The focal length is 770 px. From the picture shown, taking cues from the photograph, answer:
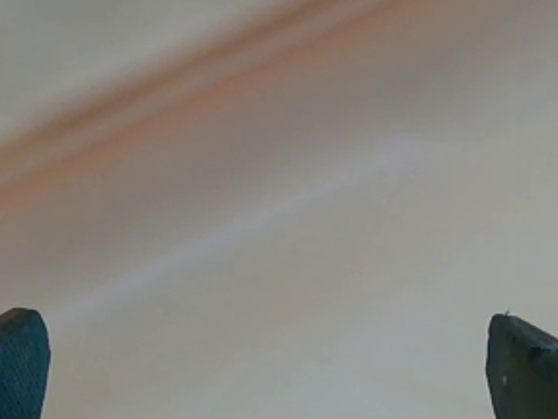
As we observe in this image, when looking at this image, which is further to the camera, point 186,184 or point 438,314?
point 438,314

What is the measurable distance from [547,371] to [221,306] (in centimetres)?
12.3

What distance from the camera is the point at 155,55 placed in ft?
0.623

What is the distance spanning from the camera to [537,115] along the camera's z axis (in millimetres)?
227

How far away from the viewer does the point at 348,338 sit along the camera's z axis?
0.240 metres

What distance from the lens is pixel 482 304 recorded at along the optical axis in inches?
9.83

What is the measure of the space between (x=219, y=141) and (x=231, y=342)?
0.064 meters

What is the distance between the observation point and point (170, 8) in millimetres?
187

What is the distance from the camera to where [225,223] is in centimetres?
21.3

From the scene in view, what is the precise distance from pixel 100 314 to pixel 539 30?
14.7 cm

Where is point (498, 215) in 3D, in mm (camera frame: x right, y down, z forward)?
(67, 2, 237)

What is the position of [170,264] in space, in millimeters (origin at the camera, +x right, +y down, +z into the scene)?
(-30, 15, 214)

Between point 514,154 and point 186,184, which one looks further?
point 514,154

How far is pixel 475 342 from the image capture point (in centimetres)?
25.5

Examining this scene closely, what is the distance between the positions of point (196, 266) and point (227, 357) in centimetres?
3.4

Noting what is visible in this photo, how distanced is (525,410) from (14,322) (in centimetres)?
8.9

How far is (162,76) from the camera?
19.3cm

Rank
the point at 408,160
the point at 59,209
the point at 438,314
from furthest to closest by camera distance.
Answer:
1. the point at 438,314
2. the point at 408,160
3. the point at 59,209

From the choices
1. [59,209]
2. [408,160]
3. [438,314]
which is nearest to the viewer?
[59,209]

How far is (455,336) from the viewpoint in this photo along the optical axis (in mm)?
252

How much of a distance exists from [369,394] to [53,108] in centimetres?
13.7

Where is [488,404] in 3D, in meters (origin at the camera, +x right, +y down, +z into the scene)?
(0.074, 0.069, 0.269)

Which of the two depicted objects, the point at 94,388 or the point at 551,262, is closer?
the point at 94,388
